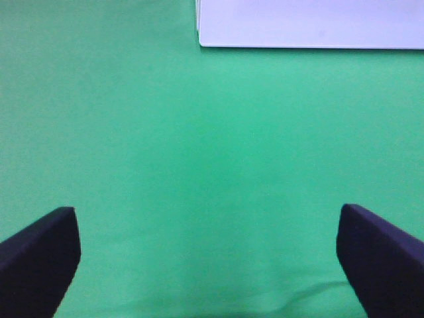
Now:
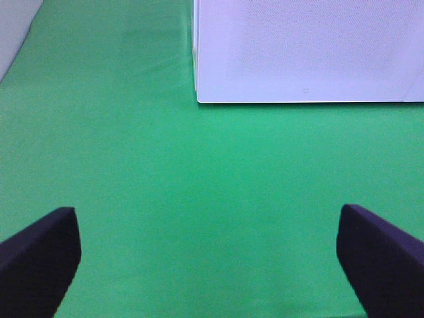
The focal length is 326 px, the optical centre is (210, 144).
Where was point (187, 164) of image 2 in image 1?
[187, 117]
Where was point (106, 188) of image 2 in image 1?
[101, 141]
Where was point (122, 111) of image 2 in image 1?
[116, 53]
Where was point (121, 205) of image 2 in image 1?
[117, 161]
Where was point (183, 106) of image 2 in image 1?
[183, 48]
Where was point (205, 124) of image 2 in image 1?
[208, 70]
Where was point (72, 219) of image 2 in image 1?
on the gripper
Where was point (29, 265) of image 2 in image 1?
on the gripper
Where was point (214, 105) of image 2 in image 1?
[218, 48]
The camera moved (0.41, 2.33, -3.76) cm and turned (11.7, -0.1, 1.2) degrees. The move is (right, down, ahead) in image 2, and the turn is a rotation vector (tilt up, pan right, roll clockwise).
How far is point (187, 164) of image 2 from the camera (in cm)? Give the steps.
Same point in image 1: (187, 117)
Lens distortion: small
With the camera's turn undone = (187, 117) rotated by (-11.7, 0.1, -1.2) degrees = (188, 184)
Parallax in y = 184 - 164 = 20 px
Pixels from centre = 184 - 144 = 40 px
Depth = (focal length · move down - pixels from centre · move ahead) / parallax = (326 · 2.33 - 40 · (-3.76)) / 20 = (759.58 - (-150.4)) / 20 = 909.98 / 20 = 45.5 cm
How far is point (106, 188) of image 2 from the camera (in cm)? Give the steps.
Same point in image 1: (101, 141)
Lens distortion: small
With the camera's turn undone = (101, 141) rotated by (-11.7, 0.1, -1.2) degrees = (100, 211)
Parallax in y = 211 - 188 = 23 px
Pixels from centre = 211 - 144 = 67 px
Depth = (focal length · move down - pixels from centre · move ahead) / parallax = (326 · 2.33 - 67 · (-3.76)) / 23 = (759.58 - (-251.92)) / 23 = 1011.5 / 23 = 44.0 cm
